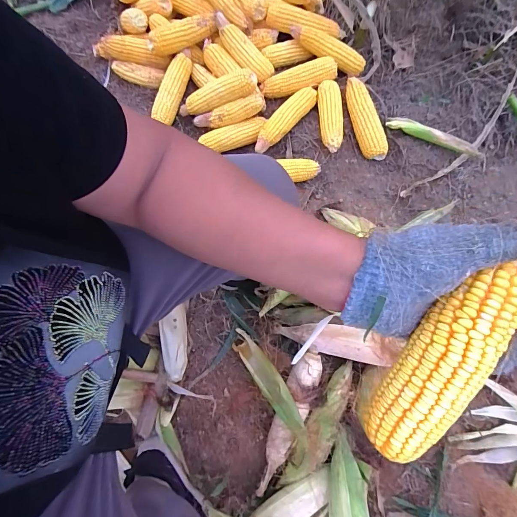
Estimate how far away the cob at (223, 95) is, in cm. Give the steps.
Edges: (179, 110), (256, 79)
Physical size ~ 20.3 cm
Apparent size = sqrt((256 - 179)**2 + (110 - 79)**2) = 83 px
Focal length ~ 330 px
Distance = focal length * physical size / apparent size = 330 * 20.3 / 83 = 80.7 cm
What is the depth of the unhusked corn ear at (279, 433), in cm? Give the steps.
Edges: (314, 351), (261, 496)
Physical size ~ 29.7 cm
Apparent size = sqrt((314 - 261)**2 + (496 - 351)**2) = 154 px
Distance = focal length * physical size / apparent size = 330 * 29.7 / 154 = 63.6 cm
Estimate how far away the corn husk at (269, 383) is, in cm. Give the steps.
Edges: (237, 329), (304, 438)
Physical size ~ 25.2 cm
Apparent size = sqrt((304 - 237)**2 + (438 - 329)**2) = 128 px
Distance = focal length * physical size / apparent size = 330 * 25.2 / 128 = 65.0 cm
